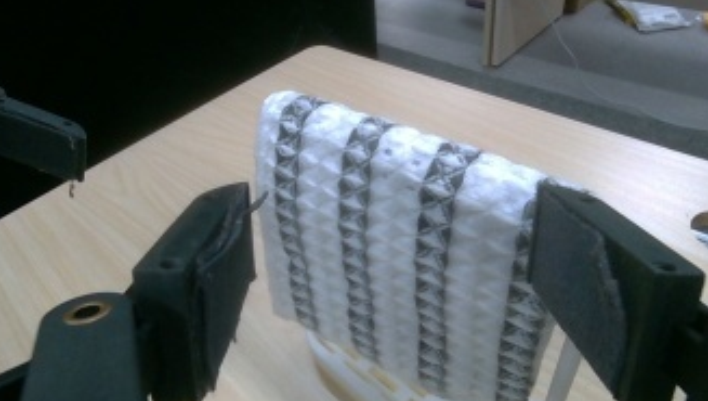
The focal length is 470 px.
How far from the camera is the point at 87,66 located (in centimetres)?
108.8

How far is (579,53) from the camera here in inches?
70.02

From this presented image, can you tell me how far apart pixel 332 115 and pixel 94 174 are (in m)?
0.435

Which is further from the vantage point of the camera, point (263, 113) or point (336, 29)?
point (336, 29)

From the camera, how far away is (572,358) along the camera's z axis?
0.173m

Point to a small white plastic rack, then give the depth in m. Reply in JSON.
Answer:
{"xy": [399, 399], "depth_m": 0.287}

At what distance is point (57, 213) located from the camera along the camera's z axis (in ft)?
1.559

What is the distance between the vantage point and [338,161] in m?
0.182

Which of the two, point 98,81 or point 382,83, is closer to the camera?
point 382,83

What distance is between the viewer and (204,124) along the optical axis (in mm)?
566

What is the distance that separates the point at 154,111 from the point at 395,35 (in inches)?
47.21

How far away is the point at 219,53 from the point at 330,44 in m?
0.394

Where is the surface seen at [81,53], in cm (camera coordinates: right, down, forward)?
(-63.4, -34.2, 106.6)

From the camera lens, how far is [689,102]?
4.865 feet

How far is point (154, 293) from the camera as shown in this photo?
6.7 centimetres

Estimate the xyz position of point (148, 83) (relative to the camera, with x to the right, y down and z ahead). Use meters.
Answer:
(-0.544, -0.310, 1.222)

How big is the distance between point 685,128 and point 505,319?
156.6 centimetres

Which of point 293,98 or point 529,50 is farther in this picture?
point 529,50
